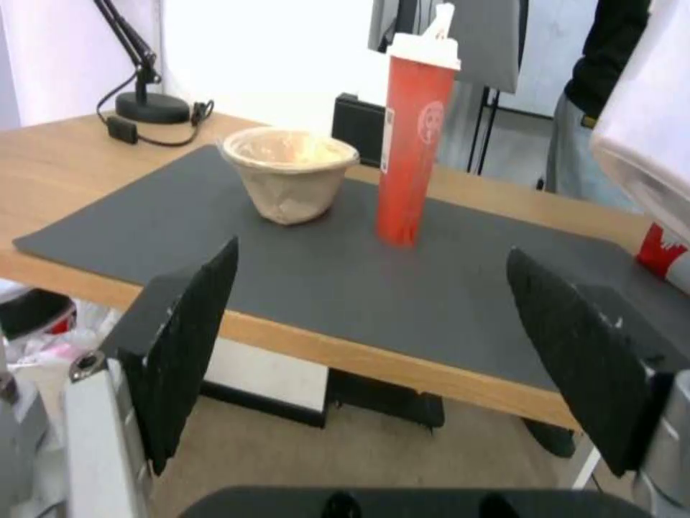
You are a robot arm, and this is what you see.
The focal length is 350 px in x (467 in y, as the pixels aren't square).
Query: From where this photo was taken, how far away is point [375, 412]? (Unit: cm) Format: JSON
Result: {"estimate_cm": 132}
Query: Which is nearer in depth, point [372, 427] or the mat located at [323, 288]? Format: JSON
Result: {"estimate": "mat located at [323, 288]"}
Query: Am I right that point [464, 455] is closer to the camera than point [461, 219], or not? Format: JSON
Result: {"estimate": false}
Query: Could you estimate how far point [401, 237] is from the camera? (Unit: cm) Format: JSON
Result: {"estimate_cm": 44}
